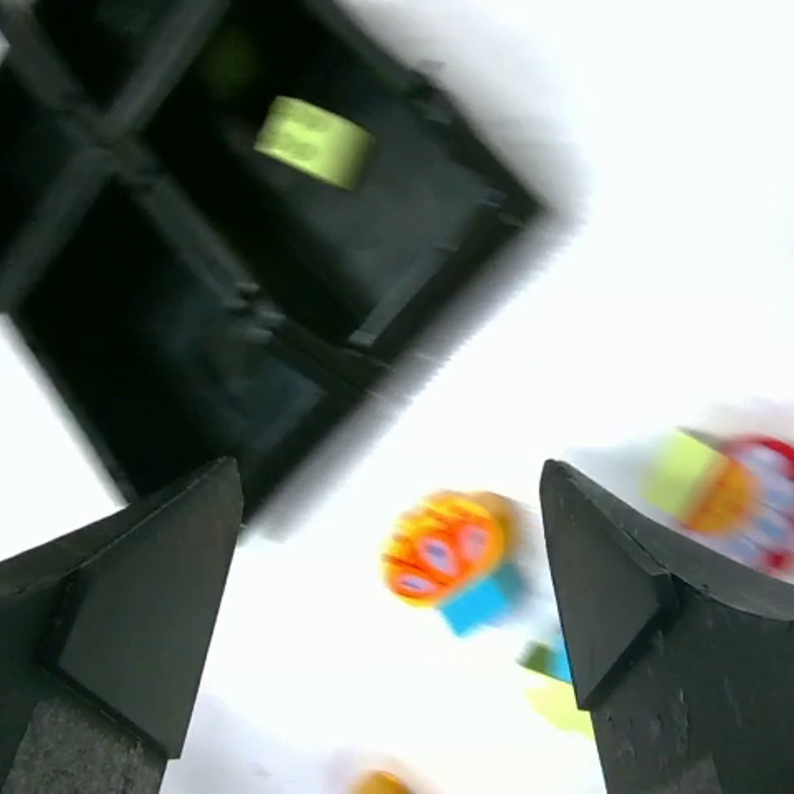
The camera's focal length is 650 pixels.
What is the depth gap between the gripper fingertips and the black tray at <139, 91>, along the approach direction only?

~23.3 centimeters

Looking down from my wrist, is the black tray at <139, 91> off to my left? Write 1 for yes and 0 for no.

1

